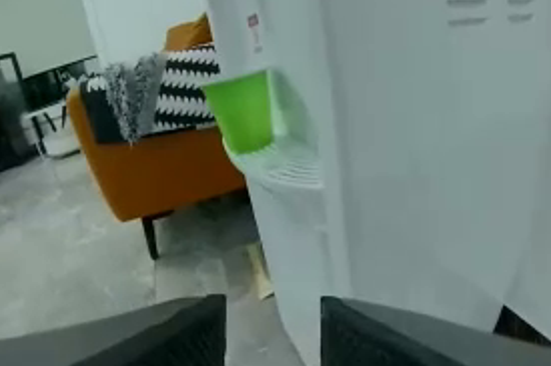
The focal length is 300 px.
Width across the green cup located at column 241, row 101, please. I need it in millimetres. The green cup located at column 241, row 101: about 49 millimetres.
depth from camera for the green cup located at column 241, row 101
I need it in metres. I'd say 0.266 metres.
